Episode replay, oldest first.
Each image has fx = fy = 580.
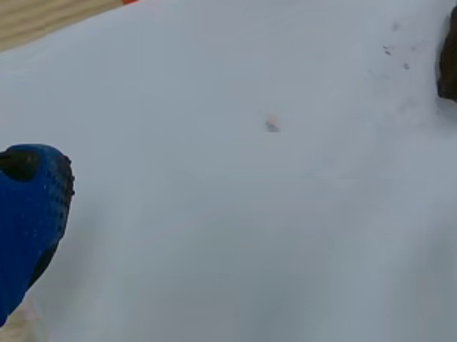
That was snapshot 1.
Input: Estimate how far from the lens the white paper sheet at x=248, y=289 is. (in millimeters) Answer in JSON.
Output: {"result_mm": 177}
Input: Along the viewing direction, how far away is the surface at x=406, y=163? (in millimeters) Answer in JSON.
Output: {"result_mm": 168}
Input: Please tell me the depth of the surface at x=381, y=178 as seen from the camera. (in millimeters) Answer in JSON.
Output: {"result_mm": 169}
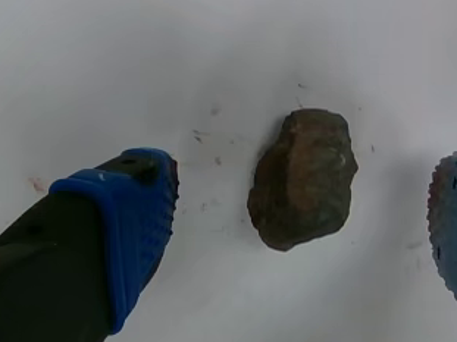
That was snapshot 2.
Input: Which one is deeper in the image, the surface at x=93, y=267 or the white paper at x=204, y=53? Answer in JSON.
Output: {"result": "white paper at x=204, y=53"}
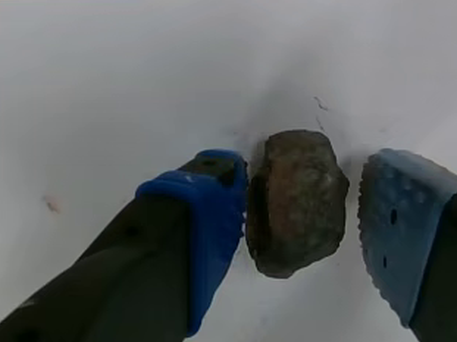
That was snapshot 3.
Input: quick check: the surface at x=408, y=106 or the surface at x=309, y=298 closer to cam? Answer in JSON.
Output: {"result": "surface at x=408, y=106"}
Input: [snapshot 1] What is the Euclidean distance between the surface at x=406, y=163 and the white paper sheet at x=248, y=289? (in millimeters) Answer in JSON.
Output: {"result_mm": 60}
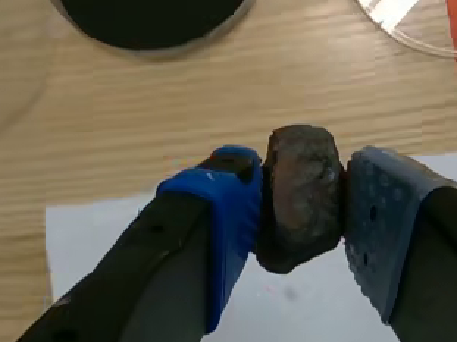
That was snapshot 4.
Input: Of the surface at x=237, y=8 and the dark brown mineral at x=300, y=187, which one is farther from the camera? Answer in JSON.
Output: {"result": "surface at x=237, y=8"}
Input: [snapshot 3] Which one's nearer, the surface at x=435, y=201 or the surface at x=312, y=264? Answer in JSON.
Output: {"result": "surface at x=435, y=201"}
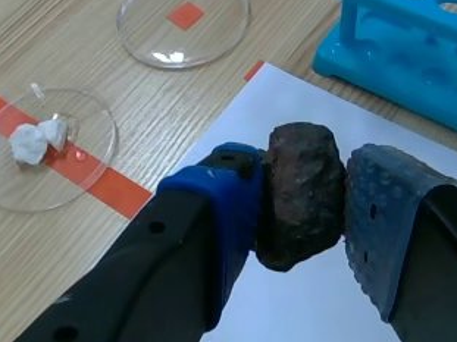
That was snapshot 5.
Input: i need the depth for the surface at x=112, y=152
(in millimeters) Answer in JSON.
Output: {"result_mm": 350}
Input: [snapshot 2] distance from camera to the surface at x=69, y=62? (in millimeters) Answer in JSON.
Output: {"result_mm": 120}
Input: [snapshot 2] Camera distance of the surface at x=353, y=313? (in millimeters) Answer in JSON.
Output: {"result_mm": 147}
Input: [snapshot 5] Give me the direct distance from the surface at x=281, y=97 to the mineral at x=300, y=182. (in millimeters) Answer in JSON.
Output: {"result_mm": 221}
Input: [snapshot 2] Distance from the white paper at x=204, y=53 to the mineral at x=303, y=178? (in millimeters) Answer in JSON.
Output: {"result_mm": 33}
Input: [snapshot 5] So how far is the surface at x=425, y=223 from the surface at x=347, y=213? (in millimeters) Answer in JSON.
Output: {"result_mm": 37}
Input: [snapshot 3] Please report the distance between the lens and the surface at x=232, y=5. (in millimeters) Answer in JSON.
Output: {"result_mm": 111}
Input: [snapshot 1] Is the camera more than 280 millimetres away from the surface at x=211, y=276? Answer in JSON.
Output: {"result": false}
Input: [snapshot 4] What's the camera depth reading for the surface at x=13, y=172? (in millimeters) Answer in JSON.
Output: {"result_mm": 226}
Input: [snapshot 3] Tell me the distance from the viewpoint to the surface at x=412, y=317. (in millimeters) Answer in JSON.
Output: {"result_mm": 119}
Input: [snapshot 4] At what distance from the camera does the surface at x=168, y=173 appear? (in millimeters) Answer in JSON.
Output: {"result_mm": 221}
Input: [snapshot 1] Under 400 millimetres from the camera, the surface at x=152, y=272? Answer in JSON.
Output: {"result": true}
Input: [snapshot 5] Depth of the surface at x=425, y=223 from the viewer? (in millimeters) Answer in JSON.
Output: {"result_mm": 110}
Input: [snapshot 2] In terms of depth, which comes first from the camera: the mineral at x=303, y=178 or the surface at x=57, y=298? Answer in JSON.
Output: {"result": "surface at x=57, y=298"}
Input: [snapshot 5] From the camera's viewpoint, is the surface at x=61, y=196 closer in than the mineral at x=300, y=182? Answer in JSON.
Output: {"result": false}
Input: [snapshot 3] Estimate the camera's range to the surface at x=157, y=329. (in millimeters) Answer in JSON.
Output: {"result_mm": 101}
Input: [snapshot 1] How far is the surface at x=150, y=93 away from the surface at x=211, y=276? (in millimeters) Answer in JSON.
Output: {"result_mm": 58}
